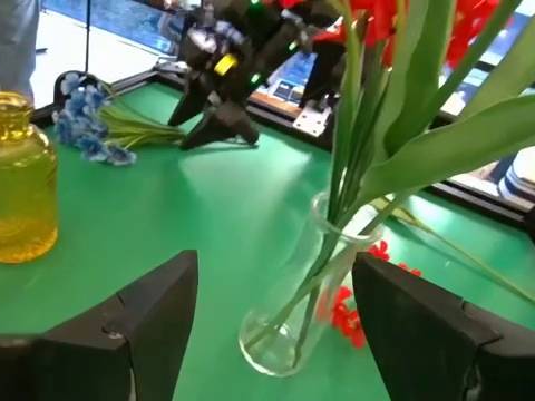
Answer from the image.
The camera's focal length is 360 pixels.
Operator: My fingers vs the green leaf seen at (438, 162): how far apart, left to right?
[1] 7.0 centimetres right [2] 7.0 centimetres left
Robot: [1] 7.0 centimetres right
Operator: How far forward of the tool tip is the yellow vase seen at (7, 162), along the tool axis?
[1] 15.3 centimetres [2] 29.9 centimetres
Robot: [1] 15.3 centimetres
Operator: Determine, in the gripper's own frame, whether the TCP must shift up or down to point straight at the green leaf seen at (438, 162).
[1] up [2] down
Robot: [1] up
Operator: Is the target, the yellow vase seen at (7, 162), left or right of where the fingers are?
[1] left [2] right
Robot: [1] left
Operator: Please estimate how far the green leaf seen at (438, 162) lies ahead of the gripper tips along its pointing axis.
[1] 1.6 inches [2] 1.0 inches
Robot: [1] 1.6 inches
